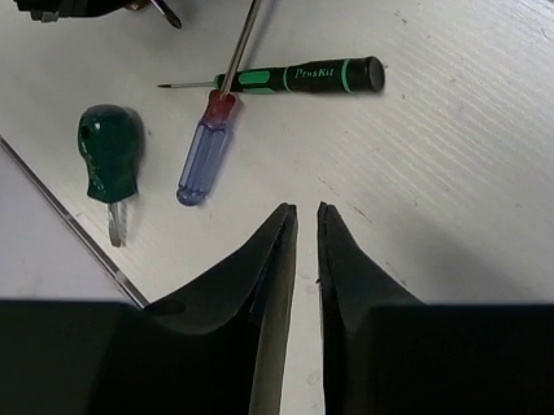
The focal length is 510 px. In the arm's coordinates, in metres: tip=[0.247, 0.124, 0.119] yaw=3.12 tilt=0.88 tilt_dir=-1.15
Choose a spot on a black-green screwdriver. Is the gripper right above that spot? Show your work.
Black-green screwdriver: pixel (337, 74)
Where the gripper would land: (417, 171)
Error right in the picture ≈ -0.034 m
Error up in the picture ≈ 0.045 m
Picture right, in the arm's axes = (cos(yaw), sin(yaw)) = (cos(3.12), sin(3.12)) = (-1.000, 0.022)
Picture up, in the arm's axes = (-sin(yaw), cos(yaw)) = (-0.022, -1.000)
Move = error right · picture right + error up · picture up = -0.034 · (-1.000, 0.022) + 0.045 · (-0.022, -1.000) = (0.033, -0.046) m
Target = tip + move = (0.247, 0.124) + (0.033, -0.046) = (0.280, 0.078) m
Distance to move = √(0.033² + (-0.046)²) = 0.057 m
Lined up (within 0.02 m)? 0.057 ≥ 0.02, so no
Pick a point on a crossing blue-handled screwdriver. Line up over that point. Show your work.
Crossing blue-handled screwdriver: pixel (205, 152)
Where the gripper would land: (417, 171)
Error right in the picture ≈ -0.121 m
Error up in the picture ≈ 0.003 m
Picture right, in the arm's axes = (cos(yaw), sin(yaw)) = (cos(3.12), sin(3.12)) = (-1.000, 0.022)
Picture up, in the arm's axes = (-sin(yaw), cos(yaw)) = (-0.022, -1.000)
Move = error right · picture right + error up · picture up = -0.121 · (-1.000, 0.022) + 0.003 · (-0.022, -1.000) = (0.121, -0.006) m
Target = tip + move = (0.247, 0.124) + (0.121, -0.006) = (0.368, 0.118) m
Distance to move = √(0.121² + (-0.006)²) = 0.121 m
Lined up before moving (within 0.02 m)? 0.121 ≥ 0.02, so no
